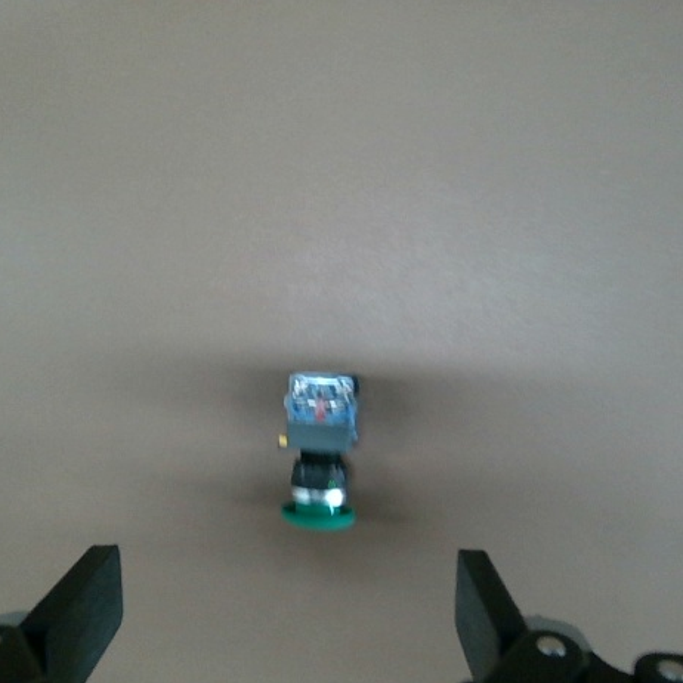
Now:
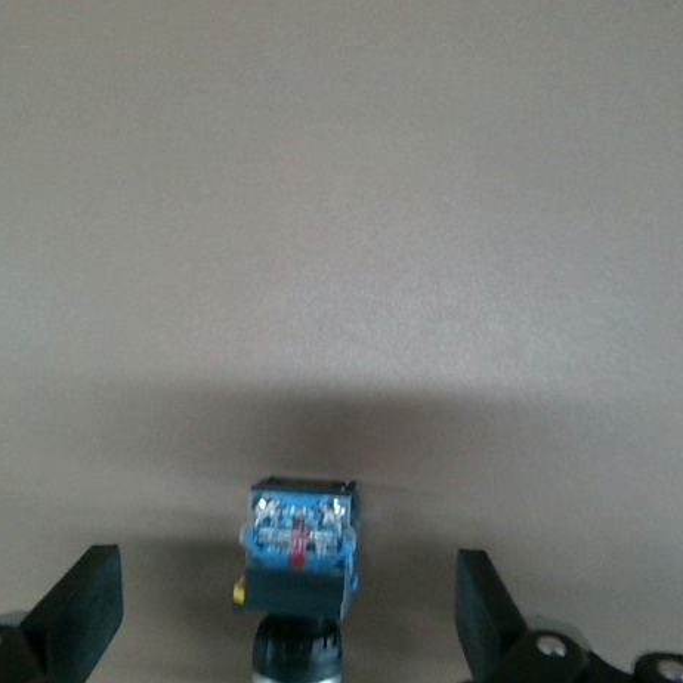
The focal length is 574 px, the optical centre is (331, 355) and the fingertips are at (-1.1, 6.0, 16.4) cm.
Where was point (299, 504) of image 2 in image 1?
[320, 383]
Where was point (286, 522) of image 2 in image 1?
[313, 395]
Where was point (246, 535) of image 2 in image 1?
[287, 403]
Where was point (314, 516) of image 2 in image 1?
[330, 390]
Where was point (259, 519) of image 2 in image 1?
[295, 392]
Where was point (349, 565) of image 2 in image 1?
[352, 421]
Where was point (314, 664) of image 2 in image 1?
[330, 478]
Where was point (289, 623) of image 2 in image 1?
[314, 455]
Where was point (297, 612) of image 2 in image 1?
[320, 448]
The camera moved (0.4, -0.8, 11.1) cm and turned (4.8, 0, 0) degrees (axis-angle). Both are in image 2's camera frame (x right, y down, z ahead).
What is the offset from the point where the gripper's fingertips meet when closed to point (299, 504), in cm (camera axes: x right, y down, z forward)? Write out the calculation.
In image 1: (320, 383)
Lens distortion: small
With the camera's turn undone = (320, 383) rotated by (-4.8, 0, 0) degrees = (320, 432)
Shift in y = 432 - 504 = -72 px
Pixels from centre = 432 - 355 = 77 px
Depth = (focal length × move down - pixels from centre × move ahead) / shift = (574 × (-0.8) - 77 × 11.1) / (-72) = (-459.2 - 854.7) / (-72) = -1313.9 / (-72) = 18.2 cm
Right of the camera = (x - centre x) × depth / focal length = (299 - 331) × 18.2 / 574 = -1.0 cm
Down from the camera = (y - centre y) × depth / focal length = (504 - 355) × 18.2 / 574 = 4.7 cm
Offset = (right, down, depth) - fingertips = (-1.0, 4.7, 18.2) - (-1.1, 6.0, 16.4) = (0.1, -1.3, 1.8) cm
Between the fingers? no
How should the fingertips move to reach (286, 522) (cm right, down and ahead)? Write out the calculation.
In image 1: (313, 395)
Lens distortion: small
With the camera's turn undone = (313, 395) rotated by (-4.8, 0, 0) degrees = (313, 444)
Shift in y = 444 - 522 = -78 px
Pixels from centre = 444 - 355 = 89 px
Depth = (focal length × move down - pixels from centre × move ahead) / shift = (574 × (-0.8) - 89 × 11.1) / (-78) = (-459.2 - 987.9) / (-78) = -1447.1 / (-78) = 18.6 cm
Right of the camera = (x - centre x) × depth / focal length = (286 - 331) × 18.6 / 574 = -1.5 cm
Down from the camera = (y - centre y) × depth / focal length = (522 - 355) × 18.6 / 574 = 5.4 cm
Offset = (right, down, depth) - fingertips = (-1.5, 5.4, 18.6) - (-1.1, 6.0, 16.4) = (-0.4, -0.6, 2.2) cm
Between the fingers? no
